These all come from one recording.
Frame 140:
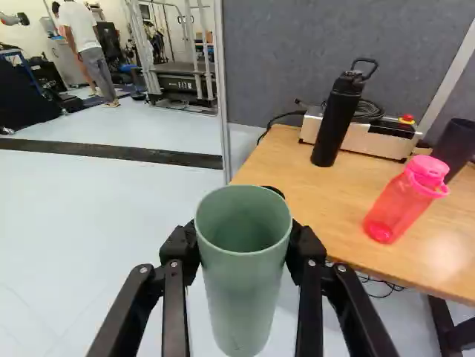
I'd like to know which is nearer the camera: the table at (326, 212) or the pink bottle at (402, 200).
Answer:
pink bottle
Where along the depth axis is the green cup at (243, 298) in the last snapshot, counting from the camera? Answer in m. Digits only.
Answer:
0.130
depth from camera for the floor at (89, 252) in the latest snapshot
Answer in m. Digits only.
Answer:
1.064
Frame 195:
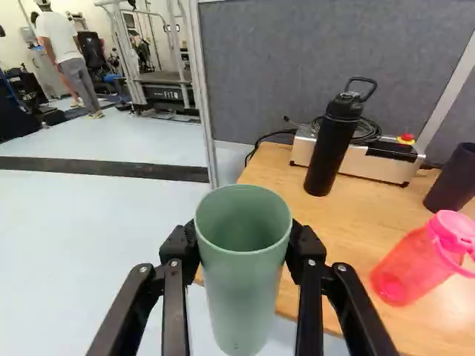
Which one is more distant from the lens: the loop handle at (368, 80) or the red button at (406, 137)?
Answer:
red button
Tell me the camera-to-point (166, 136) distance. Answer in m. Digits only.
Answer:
2.500
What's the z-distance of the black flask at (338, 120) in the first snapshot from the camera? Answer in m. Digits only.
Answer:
0.463
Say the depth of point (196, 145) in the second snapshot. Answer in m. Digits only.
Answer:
2.248
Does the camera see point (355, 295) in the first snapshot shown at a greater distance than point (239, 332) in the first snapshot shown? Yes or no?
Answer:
no
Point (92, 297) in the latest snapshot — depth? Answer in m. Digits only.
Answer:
0.898
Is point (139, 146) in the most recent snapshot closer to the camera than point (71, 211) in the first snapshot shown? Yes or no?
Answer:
no
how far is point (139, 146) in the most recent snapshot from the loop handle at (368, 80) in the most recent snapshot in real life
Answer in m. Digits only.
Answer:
2.461
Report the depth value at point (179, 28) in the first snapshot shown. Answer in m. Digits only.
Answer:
5.519
